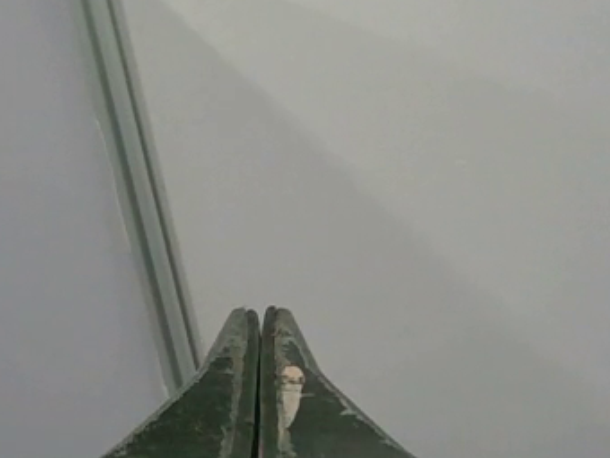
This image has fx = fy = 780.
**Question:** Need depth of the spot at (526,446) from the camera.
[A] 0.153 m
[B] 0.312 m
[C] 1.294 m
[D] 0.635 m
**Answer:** D

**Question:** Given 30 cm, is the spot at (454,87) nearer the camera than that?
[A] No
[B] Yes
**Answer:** A

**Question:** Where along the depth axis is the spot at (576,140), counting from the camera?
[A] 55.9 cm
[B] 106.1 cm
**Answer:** A

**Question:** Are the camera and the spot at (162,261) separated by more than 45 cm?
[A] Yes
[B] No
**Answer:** A

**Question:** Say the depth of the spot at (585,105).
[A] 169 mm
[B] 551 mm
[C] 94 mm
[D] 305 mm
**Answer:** B

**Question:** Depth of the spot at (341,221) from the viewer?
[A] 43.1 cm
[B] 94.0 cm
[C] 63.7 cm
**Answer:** C

